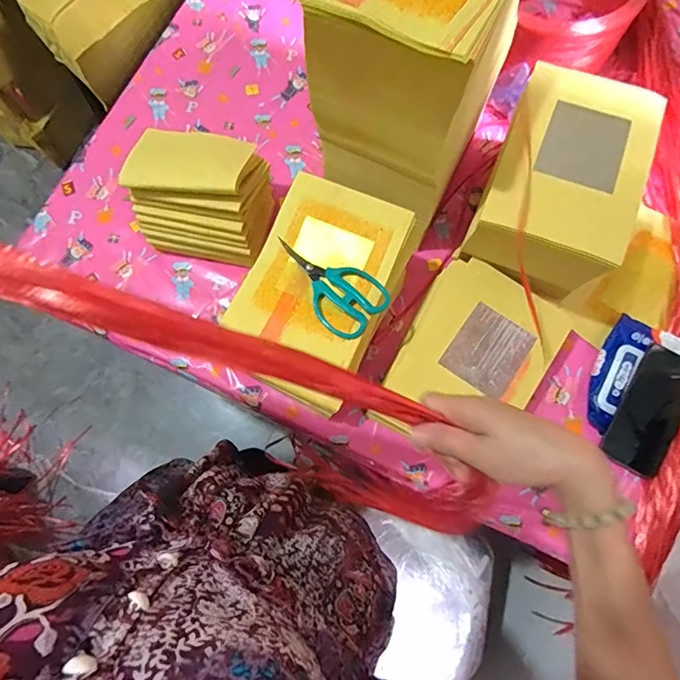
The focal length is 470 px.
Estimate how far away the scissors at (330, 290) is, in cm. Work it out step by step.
Edge pixels: (279, 238), (368, 323)
True span across the line of sight ~ 14.8 cm
Apparent span = sqrt((368 - 279)**2 + (323 - 238)**2) = 123 px
Depth = focal length * true span / apparent span = 470 * 14.8 / 123 = 56.6 cm
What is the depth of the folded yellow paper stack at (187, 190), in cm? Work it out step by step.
Edge pixels: (119, 184), (271, 185)
True span across the line of sight ~ 20.9 cm
Apparent span = sqrt((271 - 119)**2 + (185 - 184)**2) = 152 px
Depth = focal length * true span / apparent span = 470 * 20.9 / 152 = 64.6 cm
